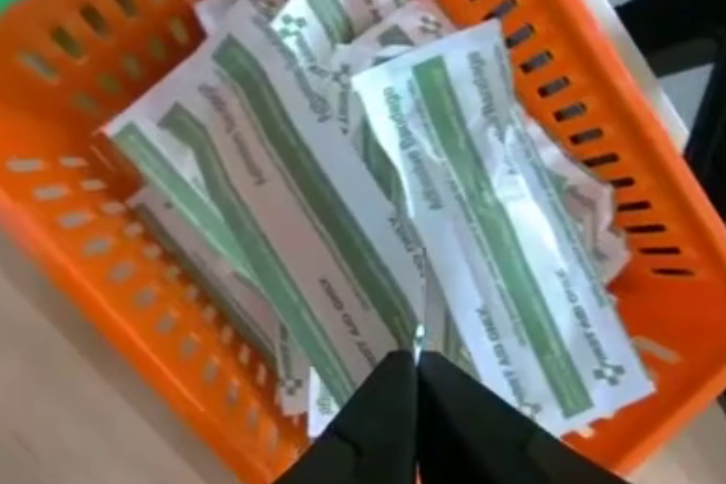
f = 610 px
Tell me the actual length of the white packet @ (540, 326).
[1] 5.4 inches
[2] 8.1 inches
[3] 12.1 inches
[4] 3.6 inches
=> [4]
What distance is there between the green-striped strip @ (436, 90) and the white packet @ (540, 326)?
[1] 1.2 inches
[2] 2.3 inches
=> [2]
